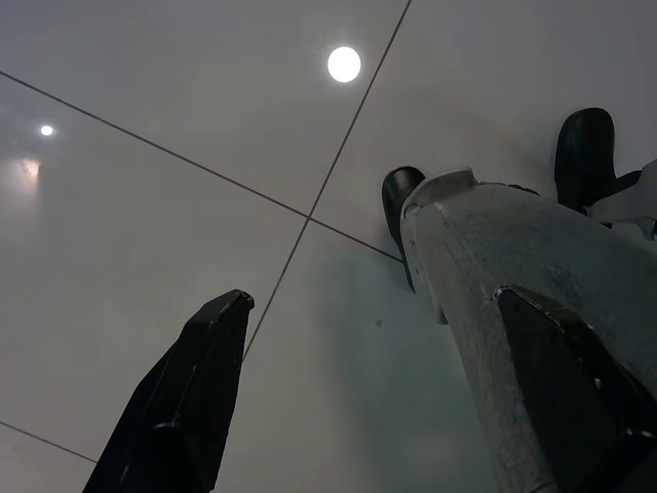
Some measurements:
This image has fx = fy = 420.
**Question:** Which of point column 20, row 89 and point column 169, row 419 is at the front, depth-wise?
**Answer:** point column 169, row 419

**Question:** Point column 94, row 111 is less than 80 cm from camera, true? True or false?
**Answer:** true

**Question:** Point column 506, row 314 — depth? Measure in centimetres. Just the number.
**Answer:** 10.9

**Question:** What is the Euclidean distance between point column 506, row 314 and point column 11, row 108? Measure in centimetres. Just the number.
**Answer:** 72.8

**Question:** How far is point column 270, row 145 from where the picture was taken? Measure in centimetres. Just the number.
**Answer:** 60.7

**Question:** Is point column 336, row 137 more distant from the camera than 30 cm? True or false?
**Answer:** true

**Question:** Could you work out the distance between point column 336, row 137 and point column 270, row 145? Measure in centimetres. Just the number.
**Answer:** 9.6

